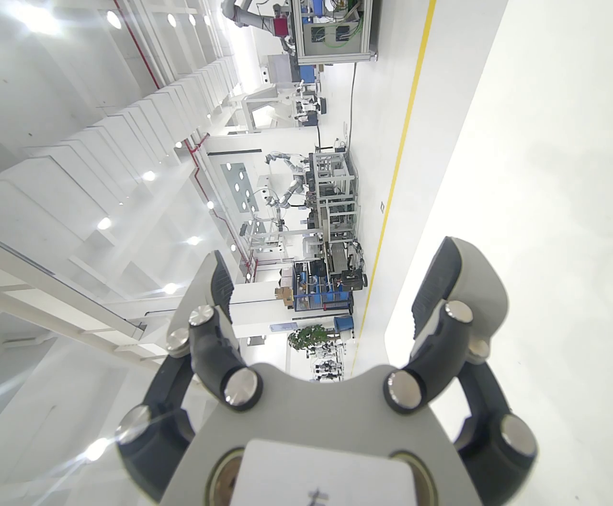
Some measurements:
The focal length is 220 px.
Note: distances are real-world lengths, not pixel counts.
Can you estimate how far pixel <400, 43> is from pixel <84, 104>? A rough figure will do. About 345 cm
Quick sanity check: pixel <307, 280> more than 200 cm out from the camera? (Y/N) Y
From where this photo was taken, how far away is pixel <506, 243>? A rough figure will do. About 24 cm
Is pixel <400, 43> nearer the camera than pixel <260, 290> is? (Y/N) Y
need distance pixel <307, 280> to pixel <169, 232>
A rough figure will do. About 335 cm
